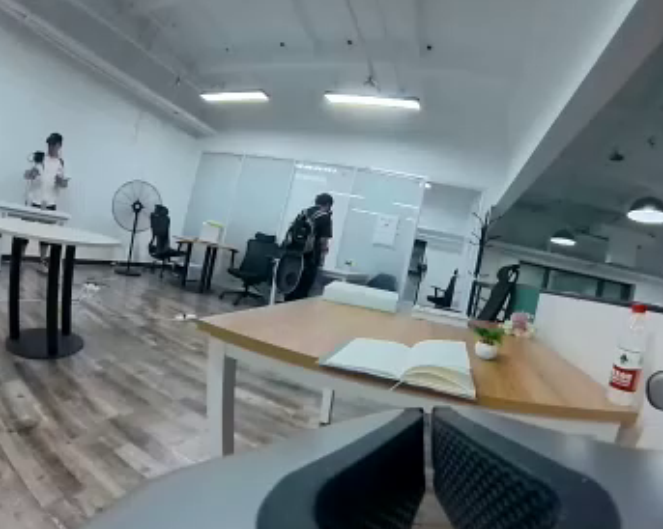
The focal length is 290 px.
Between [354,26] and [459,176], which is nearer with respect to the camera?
[354,26]

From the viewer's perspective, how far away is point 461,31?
8.307 feet

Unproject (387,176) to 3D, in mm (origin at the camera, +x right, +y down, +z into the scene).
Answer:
(809, -1352, 4304)

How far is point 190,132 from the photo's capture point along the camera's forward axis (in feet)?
17.270

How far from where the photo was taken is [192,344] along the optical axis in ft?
7.929

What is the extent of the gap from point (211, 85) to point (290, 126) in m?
1.864

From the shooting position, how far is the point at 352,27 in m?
3.071

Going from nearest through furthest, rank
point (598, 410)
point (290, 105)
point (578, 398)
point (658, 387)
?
point (658, 387)
point (598, 410)
point (578, 398)
point (290, 105)

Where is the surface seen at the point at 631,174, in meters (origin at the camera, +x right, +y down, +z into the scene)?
(4.223, -1.412, 2.682)

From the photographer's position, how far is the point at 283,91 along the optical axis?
4.797 meters

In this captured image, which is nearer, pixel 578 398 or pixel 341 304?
pixel 578 398

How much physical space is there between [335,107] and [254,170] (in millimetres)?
1726

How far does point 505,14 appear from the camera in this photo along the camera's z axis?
2.027 metres

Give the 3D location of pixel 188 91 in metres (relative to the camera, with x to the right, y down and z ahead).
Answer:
(-2.711, -3.023, 4.886)

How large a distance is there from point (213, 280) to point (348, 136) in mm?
3117

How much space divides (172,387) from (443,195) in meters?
4.237

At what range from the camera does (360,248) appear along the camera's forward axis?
433.1 cm

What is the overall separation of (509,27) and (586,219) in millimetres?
4057

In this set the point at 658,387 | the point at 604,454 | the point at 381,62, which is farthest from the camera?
the point at 381,62

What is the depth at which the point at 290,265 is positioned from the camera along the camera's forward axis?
304.2cm

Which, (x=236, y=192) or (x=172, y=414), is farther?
(x=236, y=192)

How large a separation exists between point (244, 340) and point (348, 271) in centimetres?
354.9

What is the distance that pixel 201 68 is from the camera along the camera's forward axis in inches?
183.77
